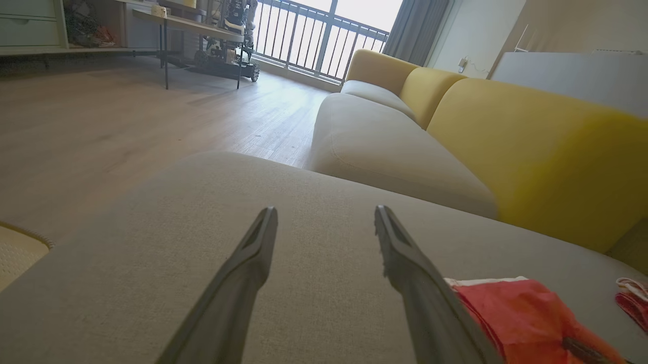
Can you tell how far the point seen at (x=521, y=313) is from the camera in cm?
22.1 cm
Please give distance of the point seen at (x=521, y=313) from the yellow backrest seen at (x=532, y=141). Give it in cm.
70.6 cm
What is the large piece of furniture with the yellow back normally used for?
Sitting or lounging
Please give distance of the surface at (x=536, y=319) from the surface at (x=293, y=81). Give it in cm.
328.7 cm
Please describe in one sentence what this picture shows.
Two dark gripper fingers extend over a grey seat cushion with red fabric items at the lower right, in a room with a yellow-backed sofa, a wooden-looking floor and a bright window with railings.
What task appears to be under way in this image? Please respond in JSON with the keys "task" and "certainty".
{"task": "possibly approaching or handling the red fabric items on the grey cushion", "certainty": "low"}
